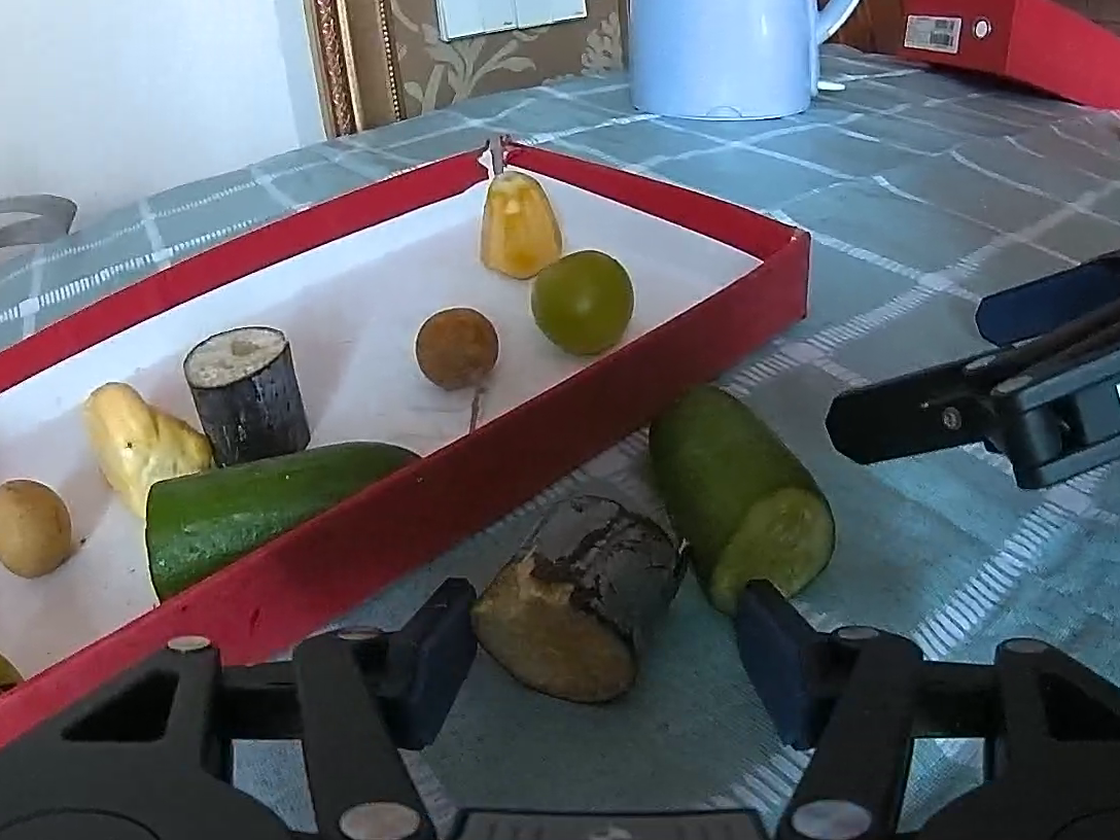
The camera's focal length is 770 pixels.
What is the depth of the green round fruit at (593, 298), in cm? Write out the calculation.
True size: about 3.5 cm
Edges: (539, 326), (630, 280)
Size in the image = sqrt((630 - 539)^2 + (326 - 280)^2) = 102 px
Depth = focal length * true size / size in the image = 770 * 3.5 / 102 = 26.4 cm
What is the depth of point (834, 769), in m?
0.069
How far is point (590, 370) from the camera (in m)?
0.197
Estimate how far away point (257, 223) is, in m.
0.427
